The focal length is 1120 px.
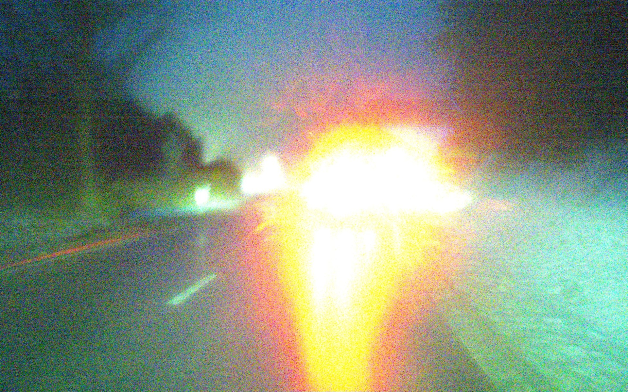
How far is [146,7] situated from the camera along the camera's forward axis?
30.7m

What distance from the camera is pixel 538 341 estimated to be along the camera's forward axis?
9625 mm

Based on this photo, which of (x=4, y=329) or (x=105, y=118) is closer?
(x=4, y=329)

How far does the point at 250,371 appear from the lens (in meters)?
8.61

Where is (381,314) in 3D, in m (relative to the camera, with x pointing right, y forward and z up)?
(0.77, 12.35, -1.34)

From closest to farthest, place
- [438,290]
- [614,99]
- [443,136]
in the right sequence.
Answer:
1. [438,290]
2. [614,99]
3. [443,136]

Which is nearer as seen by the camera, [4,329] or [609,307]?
[4,329]

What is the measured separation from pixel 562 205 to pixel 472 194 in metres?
41.0

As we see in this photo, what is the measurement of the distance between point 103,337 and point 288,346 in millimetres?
1767

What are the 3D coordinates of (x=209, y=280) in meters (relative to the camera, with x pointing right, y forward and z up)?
(-1.43, 15.65, -1.22)

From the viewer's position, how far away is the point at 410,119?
242 ft

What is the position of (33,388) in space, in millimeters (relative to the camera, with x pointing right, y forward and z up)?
(-1975, 7965, -1386)

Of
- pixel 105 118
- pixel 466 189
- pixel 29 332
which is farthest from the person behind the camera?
pixel 466 189

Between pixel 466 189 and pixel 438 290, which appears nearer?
pixel 438 290

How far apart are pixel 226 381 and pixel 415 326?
3539 mm

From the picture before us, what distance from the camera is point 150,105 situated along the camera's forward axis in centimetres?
7732

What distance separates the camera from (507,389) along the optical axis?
26.7 feet

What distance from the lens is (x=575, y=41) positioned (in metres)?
29.0

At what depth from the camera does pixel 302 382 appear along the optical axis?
8.25 metres

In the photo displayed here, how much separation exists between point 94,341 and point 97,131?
21945 mm

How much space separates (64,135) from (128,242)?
31.6ft

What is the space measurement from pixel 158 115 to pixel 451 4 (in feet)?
124

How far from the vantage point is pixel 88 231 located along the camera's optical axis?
27317mm
